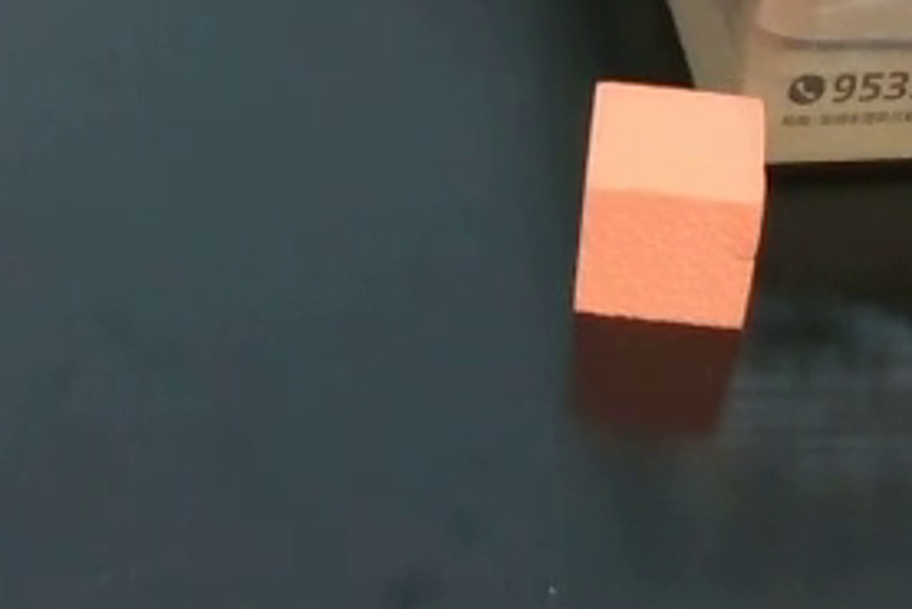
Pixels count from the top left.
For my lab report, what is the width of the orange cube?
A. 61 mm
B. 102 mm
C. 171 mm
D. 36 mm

D

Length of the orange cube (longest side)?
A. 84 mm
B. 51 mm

B

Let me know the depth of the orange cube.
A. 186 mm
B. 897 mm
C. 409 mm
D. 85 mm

C

